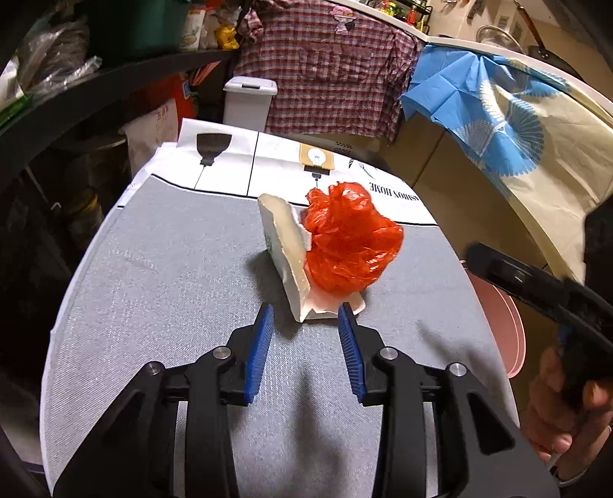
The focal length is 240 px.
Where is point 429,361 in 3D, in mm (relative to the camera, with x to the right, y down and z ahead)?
(119, 109, 189)

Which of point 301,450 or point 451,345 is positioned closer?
point 301,450

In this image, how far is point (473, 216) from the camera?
574 millimetres

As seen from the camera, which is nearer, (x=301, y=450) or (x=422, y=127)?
(x=301, y=450)

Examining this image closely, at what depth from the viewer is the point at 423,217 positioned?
13.88 inches

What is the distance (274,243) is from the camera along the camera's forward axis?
16.9 cm

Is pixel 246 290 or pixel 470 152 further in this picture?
pixel 470 152

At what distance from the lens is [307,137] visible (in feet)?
3.584

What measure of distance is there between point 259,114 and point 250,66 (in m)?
0.282

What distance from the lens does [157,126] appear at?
375mm

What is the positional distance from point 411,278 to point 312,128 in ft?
3.195

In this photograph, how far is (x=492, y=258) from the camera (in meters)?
0.108

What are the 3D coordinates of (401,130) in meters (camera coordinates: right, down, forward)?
(0.450, -0.565, 0.950)

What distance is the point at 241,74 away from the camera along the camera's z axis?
30.73 inches

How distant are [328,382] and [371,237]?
114mm

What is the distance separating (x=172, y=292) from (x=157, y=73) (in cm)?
34.0

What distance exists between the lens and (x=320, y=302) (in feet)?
0.626
